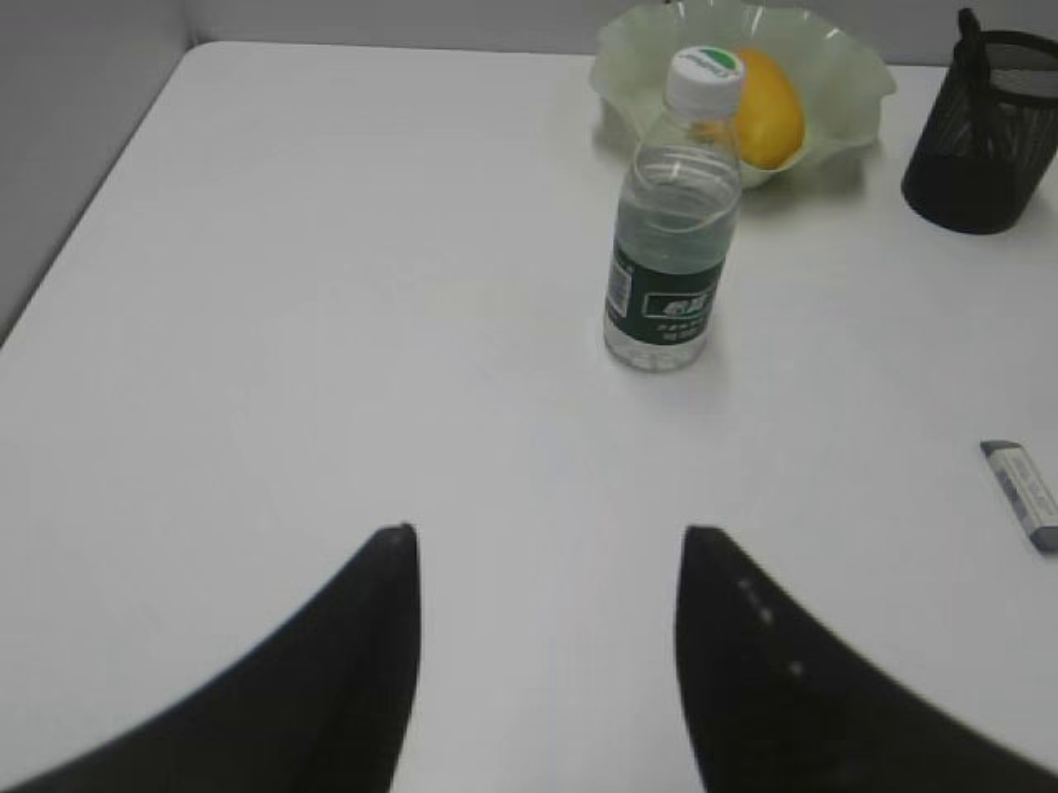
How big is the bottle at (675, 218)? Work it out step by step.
True size ≈ 17.1 cm
Edge pixels: (642, 369), (713, 48)
Size in the image = √((713 − 642)² + (369 − 48)²) = 329 px
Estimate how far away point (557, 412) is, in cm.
43.5
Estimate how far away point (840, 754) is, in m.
0.066
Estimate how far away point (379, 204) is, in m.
0.545
